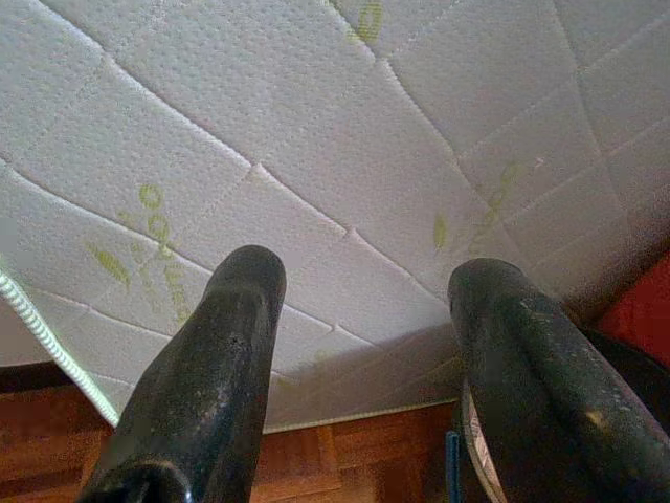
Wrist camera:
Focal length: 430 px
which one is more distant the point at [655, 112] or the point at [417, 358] It would be the point at [417, 358].
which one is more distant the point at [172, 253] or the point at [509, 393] It would be the point at [172, 253].
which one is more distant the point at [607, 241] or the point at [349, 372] It would be the point at [349, 372].
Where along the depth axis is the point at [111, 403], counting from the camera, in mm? Somewhere near 521 millimeters.
